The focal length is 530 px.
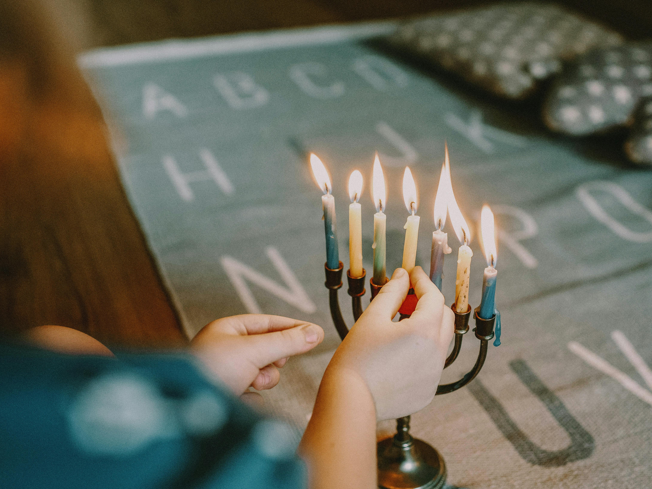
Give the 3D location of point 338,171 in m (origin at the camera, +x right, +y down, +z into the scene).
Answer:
(0.03, -0.15, 1.10)

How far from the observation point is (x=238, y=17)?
2049mm

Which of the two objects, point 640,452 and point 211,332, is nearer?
point 211,332

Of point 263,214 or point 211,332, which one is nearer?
point 211,332

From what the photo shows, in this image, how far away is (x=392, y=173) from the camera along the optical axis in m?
1.10

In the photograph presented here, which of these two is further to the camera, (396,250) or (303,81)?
(303,81)

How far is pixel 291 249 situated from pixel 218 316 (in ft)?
0.64

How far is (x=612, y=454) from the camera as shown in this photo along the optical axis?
0.59 m

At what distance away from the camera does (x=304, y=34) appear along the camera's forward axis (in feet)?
5.74

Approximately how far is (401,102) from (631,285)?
0.74 m

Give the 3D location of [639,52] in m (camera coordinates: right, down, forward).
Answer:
(0.67, -0.41, 1.16)

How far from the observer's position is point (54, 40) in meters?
1.81

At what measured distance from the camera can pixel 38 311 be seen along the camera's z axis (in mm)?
774

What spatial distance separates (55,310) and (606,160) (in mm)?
1086

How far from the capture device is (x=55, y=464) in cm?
21

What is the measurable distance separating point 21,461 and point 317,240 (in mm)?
720

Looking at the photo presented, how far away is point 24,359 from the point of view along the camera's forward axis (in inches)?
8.4

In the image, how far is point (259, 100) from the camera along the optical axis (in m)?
1.37

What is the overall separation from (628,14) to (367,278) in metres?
1.54

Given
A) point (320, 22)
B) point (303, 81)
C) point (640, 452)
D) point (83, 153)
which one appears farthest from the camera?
point (320, 22)

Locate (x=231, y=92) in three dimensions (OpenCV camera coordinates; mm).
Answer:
(-250, -402, 1403)

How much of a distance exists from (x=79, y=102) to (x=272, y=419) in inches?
52.2

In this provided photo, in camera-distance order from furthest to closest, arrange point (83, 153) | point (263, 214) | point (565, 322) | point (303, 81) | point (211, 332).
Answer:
point (303, 81), point (83, 153), point (263, 214), point (565, 322), point (211, 332)
